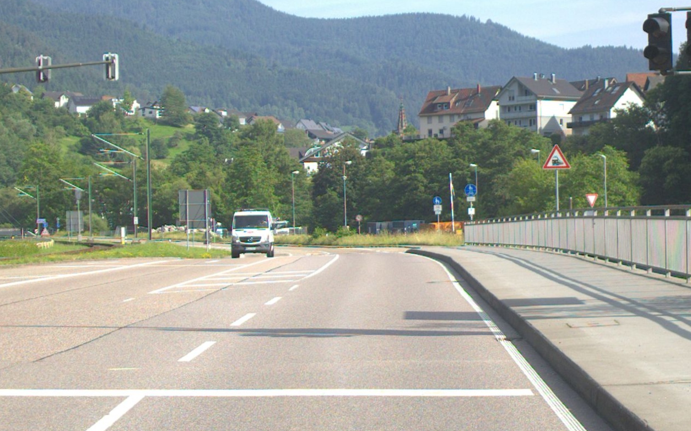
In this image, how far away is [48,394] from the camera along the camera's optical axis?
613 inches

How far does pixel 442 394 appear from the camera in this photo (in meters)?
15.5

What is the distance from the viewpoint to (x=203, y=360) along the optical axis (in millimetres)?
19082

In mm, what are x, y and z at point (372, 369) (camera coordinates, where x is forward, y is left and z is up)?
(17900, -260, -1448)

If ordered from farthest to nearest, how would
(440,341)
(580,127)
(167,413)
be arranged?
1. (580,127)
2. (440,341)
3. (167,413)

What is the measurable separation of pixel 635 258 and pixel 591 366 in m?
22.8

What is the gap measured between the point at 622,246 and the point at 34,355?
907 inches

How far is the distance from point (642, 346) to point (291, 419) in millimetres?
5041

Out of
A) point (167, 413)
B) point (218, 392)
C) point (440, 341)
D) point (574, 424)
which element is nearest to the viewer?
point (574, 424)

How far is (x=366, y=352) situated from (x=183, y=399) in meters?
5.00

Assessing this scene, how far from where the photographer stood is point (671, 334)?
18.9 meters

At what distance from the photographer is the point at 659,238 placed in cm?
3459

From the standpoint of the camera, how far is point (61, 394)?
15.6 m

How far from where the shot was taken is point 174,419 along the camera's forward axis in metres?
13.9

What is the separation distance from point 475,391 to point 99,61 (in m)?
41.5

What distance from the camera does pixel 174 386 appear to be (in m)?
16.3

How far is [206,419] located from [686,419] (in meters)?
3.72

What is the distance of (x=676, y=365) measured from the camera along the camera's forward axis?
15557 mm

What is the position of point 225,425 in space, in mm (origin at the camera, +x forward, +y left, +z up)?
(13406, 855, -1486)

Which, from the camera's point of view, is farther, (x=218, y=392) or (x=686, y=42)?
(x=686, y=42)

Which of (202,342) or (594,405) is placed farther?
(202,342)

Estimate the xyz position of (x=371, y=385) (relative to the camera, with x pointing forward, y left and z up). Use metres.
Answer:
(16.32, -0.23, -1.47)

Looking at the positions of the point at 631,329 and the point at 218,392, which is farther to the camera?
the point at 631,329
